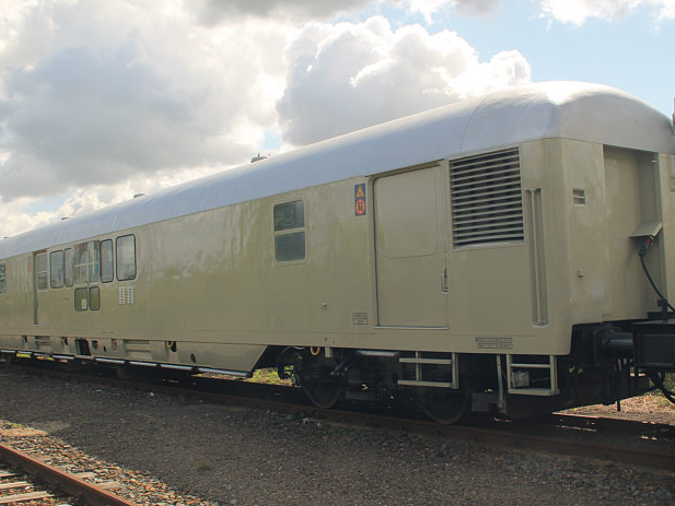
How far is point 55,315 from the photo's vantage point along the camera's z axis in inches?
572

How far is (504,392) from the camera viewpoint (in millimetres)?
6524

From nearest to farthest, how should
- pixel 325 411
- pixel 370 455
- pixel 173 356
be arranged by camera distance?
1. pixel 370 455
2. pixel 325 411
3. pixel 173 356

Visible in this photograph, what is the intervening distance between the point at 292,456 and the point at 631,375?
3493 mm

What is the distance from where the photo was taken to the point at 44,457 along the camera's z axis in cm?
713

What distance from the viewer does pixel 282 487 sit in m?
5.74

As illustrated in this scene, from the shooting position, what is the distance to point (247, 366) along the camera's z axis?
30.5ft

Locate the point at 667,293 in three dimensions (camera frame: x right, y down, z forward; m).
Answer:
(3.06, 0.38, 6.49)

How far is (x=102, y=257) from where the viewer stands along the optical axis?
42.1 feet

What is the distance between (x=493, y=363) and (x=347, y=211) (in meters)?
2.25

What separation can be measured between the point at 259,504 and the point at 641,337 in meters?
3.25

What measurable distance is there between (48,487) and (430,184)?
4.44m

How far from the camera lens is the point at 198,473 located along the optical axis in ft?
20.7

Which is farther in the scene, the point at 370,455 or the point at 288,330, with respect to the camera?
the point at 288,330

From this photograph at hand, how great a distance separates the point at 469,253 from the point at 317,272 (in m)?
2.19

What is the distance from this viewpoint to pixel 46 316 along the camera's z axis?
14.9m

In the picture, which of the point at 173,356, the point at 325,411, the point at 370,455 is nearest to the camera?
the point at 370,455

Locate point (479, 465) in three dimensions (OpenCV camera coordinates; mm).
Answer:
(1242, 1854, 6081)

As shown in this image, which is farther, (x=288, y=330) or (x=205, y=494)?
(x=288, y=330)

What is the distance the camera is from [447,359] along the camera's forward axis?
266 inches

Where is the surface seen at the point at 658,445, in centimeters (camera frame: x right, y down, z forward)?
(286, 172, 624)

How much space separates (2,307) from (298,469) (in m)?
13.6
